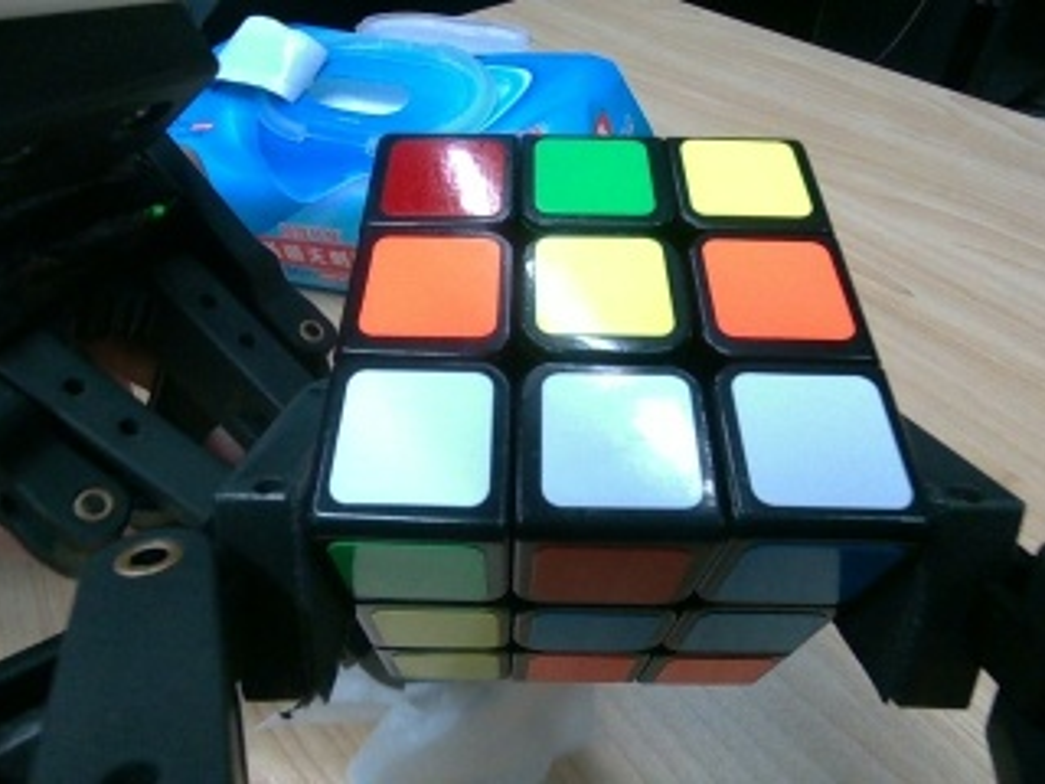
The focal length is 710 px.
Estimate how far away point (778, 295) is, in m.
0.069
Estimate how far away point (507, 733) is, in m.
0.161
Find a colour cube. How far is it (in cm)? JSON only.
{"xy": [618, 498], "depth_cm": 5.7}
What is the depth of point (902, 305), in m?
0.278
